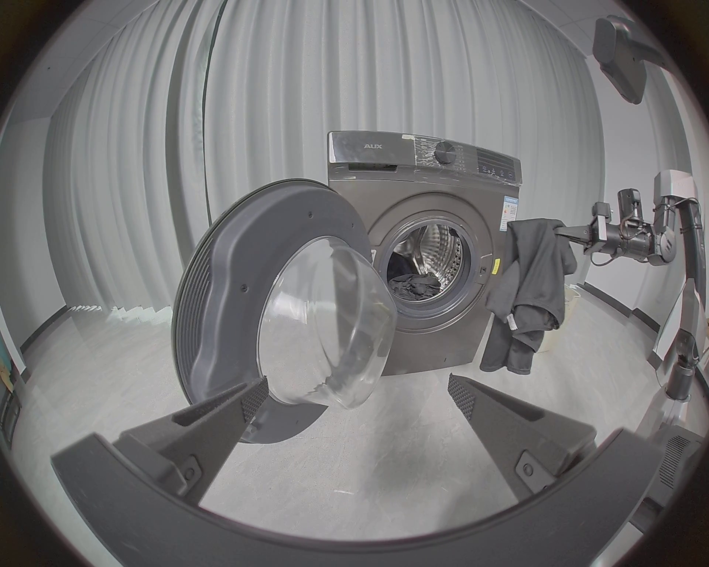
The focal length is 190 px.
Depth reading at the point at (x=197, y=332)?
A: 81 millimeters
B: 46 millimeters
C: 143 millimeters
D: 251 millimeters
C
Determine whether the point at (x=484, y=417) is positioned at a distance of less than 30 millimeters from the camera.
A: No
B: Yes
A
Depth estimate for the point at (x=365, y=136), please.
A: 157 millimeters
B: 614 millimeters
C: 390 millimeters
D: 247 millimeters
C
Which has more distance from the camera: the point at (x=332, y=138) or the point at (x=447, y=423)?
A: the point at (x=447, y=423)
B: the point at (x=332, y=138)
A
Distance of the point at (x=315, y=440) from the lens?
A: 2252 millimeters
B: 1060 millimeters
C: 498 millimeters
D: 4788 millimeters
C
